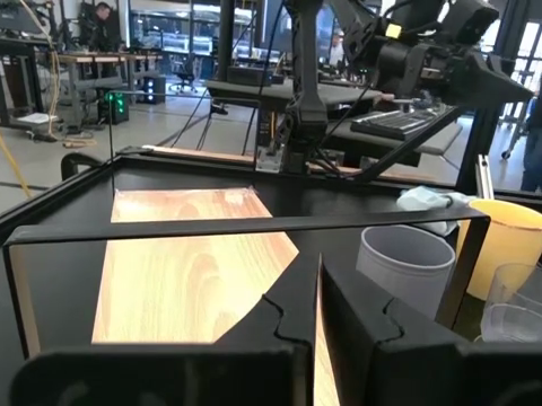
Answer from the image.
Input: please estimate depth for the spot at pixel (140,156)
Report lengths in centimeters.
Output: Roughly 79.8cm
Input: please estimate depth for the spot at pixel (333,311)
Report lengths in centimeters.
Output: Roughly 8.4cm
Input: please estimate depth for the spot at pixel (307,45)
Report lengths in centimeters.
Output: Roughly 69.6cm
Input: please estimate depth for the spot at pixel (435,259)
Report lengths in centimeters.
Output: Roughly 34.1cm
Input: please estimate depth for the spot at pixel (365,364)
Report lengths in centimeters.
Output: Roughly 6.4cm
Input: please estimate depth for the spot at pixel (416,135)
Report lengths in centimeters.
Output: Roughly 73.0cm
